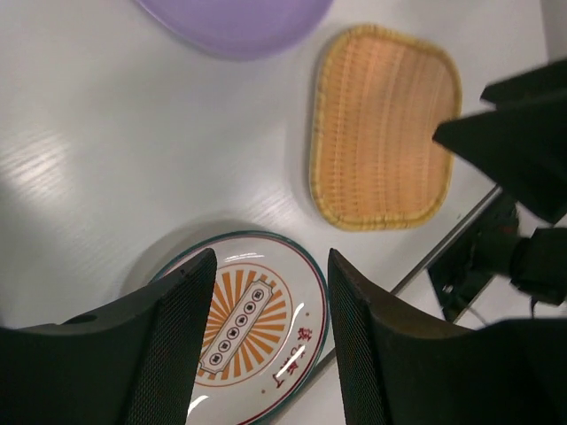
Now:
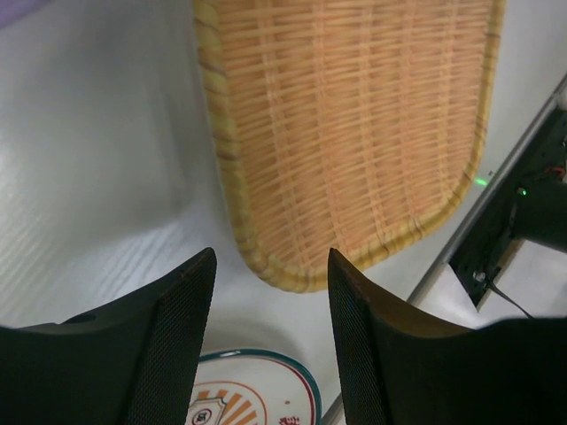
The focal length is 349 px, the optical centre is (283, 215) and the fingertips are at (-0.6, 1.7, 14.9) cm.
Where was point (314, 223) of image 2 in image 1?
[346, 190]
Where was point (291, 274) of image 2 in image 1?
[331, 211]
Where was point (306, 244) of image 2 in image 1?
[341, 200]
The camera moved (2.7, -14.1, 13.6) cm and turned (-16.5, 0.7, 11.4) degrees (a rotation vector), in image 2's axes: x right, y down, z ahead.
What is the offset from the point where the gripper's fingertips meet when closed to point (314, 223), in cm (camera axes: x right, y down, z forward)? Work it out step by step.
In image 1: (346, 190)
Lens distortion: small
Without the rotation = (346, 190) rotated by (16.5, -0.7, -11.4) degrees = (329, 72)
Disparity in y = 72 - 223 = -151 px
Pixels from centre = 72 - 215 = -143 px
Depth = (focal length · move down - pixels from centre · move ahead) / disparity = (349 · (-14.1) - (-143) · 13.6) / (-151) = (-4920.9 - (-1944.8)) / (-151) = -2976.1 / (-151) = 19.7 cm
Right of the camera = (x - centre x) · depth / focal length = (314 - 283) · 19.7 / 349 = 1.7 cm
Down from the camera = (y - centre y) · depth / focal length = (223 - 215) · 19.7 / 349 = 0.5 cm
Offset = (right, down, depth) - fingertips = (1.7, 0.5, 19.7) - (-0.6, 1.7, 14.9) = (2.3, -1.2, 4.8) cm
If I closed now, would that point be between the fingertips? no
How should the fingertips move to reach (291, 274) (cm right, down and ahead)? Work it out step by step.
In image 1: (331, 211)
Lens distortion: small
Without the rotation = (331, 211) rotated by (16.5, -0.7, -11.4) degrees = (317, 98)
Disparity in y = 98 - 274 = -176 px
Pixels from centre = 98 - 215 = -117 px
Depth = (focal length · move down - pixels from centre · move ahead) / disparity = (349 · (-14.1) - (-117) · 13.6) / (-176) = (-4920.9 - (-1591.2)) / (-176) = -3329.7 / (-176) = 18.9 cm
Right of the camera = (x - centre x) · depth / focal length = (291 - 283) · 18.9 / 349 = 0.4 cm
Down from the camera = (y - centre y) · depth / focal length = (274 - 215) · 18.9 / 349 = 3.2 cm
Offset = (right, down, depth) - fingertips = (0.4, 3.2, 18.9) - (-0.6, 1.7, 14.9) = (1.0, 1.5, 4.0) cm
If I closed now, would that point be between the fingertips? no
